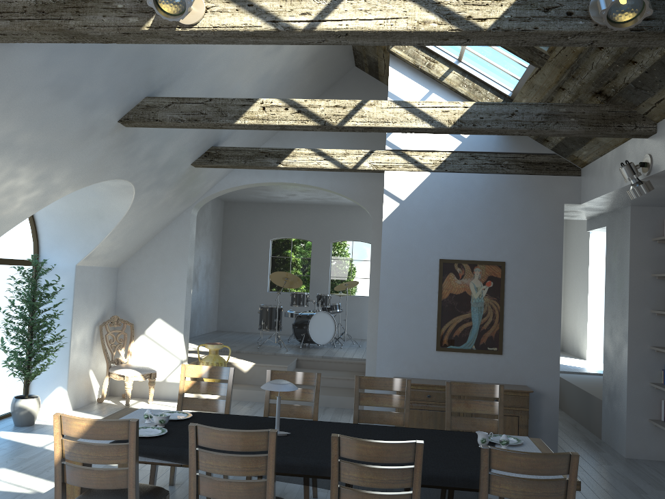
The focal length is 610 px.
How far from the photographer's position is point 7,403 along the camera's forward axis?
709 centimetres

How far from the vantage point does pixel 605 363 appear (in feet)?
24.2

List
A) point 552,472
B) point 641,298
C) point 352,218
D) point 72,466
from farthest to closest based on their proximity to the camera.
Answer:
point 352,218, point 641,298, point 72,466, point 552,472

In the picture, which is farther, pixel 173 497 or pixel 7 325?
pixel 7 325

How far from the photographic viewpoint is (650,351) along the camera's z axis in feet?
22.0

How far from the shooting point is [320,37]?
3.28 m

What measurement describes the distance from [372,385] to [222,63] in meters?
3.32

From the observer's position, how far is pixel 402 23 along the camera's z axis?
3155 millimetres

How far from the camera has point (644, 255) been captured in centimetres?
675

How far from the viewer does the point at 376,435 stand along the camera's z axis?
164 inches

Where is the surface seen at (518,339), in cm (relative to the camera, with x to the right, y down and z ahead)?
(209, 101, 684)

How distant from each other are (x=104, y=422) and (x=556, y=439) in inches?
207

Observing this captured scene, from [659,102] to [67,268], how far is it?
6.59m

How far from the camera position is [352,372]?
32.1 feet

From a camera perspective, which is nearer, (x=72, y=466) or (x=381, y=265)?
(x=72, y=466)

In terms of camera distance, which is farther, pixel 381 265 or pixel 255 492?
pixel 381 265

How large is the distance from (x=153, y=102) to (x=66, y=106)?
2.77ft

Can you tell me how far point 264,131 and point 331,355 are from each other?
13.5 ft

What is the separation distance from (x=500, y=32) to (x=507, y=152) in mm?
4045

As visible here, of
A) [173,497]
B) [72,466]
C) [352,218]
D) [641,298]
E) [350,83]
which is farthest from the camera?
[352,218]

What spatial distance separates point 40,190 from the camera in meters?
5.44

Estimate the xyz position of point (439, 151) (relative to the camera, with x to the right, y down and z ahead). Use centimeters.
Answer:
(125, -115, 708)

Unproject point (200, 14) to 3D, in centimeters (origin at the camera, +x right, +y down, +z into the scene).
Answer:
(-71, -127, 325)
